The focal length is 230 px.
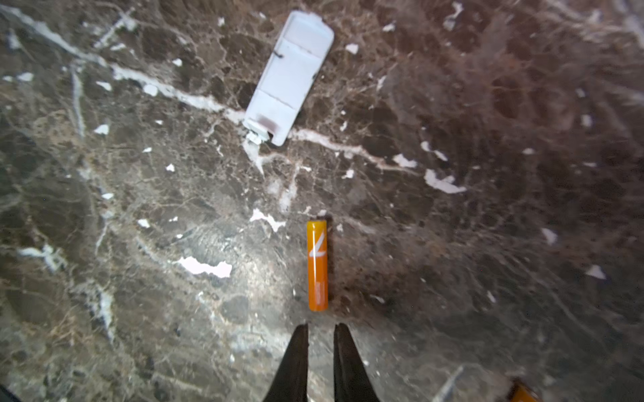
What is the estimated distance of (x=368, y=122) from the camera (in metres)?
0.12

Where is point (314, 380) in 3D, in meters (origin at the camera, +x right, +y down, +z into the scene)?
(-0.003, 0.090, 0.126)

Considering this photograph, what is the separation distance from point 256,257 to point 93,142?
0.370 ft

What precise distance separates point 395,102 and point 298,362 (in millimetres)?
115

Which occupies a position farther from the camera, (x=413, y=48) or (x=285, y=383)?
(x=413, y=48)

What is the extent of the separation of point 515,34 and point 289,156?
12.4 centimetres

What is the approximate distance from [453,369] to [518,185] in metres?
0.10

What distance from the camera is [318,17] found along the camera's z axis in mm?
112

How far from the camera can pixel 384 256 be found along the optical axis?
4.71 inches

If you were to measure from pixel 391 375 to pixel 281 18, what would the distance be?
0.19 metres

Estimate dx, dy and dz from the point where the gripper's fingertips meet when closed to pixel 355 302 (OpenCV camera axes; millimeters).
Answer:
(20, -3, 28)

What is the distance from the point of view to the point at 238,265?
126 millimetres

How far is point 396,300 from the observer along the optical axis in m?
0.12

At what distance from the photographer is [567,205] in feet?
0.37

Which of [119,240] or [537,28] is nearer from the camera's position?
[537,28]

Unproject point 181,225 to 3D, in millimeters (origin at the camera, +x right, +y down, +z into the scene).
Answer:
(-78, 9, 127)

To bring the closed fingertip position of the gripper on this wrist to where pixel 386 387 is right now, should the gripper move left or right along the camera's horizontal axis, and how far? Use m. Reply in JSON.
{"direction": "right", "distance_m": 0.038}

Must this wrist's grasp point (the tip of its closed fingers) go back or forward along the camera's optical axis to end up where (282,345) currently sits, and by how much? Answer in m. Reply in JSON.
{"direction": "forward", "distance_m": 0.032}

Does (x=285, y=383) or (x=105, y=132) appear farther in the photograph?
(x=105, y=132)

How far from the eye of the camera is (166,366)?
0.434ft

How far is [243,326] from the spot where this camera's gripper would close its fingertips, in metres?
0.05

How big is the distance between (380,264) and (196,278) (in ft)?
0.34

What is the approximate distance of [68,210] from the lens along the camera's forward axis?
13.2 cm

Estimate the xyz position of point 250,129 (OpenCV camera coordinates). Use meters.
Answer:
(-0.036, -0.039, 0.118)

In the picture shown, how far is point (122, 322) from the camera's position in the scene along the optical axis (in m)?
0.13
